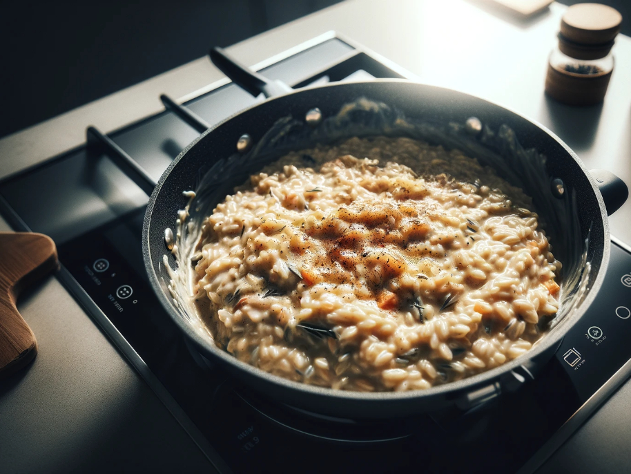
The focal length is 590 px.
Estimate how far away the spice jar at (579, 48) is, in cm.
55.5
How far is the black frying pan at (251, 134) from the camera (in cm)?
45.2
